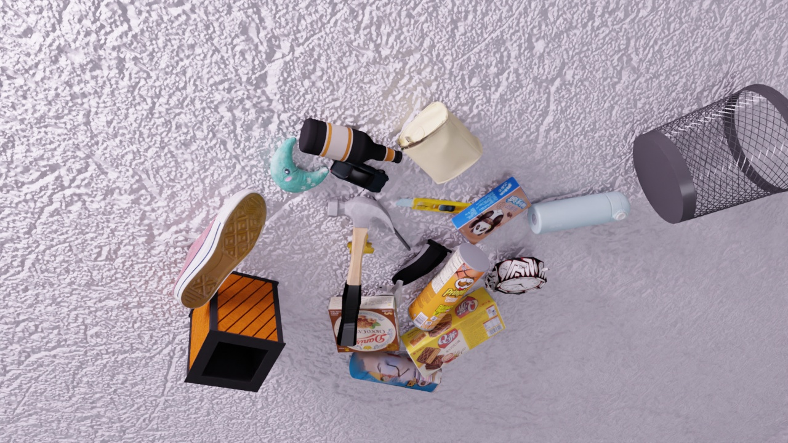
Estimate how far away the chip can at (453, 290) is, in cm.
121.1
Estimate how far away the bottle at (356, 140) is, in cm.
98.4
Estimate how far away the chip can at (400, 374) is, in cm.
136.8
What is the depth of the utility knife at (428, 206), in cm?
113.7
